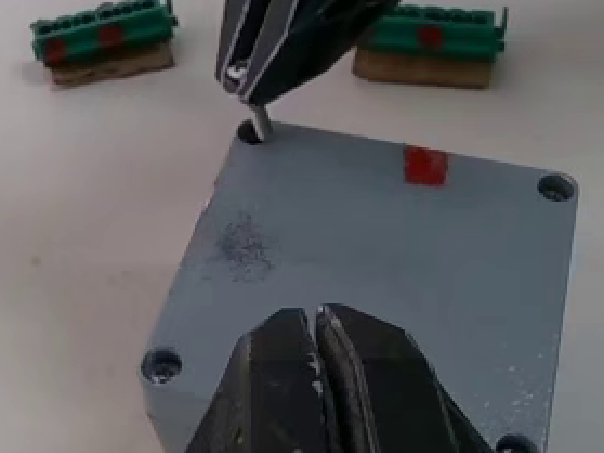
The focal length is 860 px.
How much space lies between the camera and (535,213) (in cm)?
17.8

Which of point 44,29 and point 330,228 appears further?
point 44,29

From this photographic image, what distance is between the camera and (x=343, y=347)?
0.262 feet

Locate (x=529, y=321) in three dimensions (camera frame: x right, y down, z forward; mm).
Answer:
(42, 18, 163)

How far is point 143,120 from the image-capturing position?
0.272m

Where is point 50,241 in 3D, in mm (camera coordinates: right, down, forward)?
(-73, 4, 243)

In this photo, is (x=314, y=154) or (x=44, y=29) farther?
(x=44, y=29)

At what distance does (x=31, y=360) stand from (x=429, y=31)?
158mm

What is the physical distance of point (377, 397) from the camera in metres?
0.072

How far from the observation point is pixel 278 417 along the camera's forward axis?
0.070m

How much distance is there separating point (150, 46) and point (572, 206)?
0.523ft

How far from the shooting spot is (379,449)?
0.067 m

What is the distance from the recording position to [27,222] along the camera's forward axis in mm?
247

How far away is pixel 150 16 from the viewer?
27.9 centimetres

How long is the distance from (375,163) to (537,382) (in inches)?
2.29

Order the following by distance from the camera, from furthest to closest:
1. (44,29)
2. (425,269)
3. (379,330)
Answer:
(44,29)
(425,269)
(379,330)

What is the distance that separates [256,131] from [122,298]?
2.72 inches

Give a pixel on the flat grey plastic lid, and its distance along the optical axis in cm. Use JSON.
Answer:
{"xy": [382, 261], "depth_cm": 17.1}
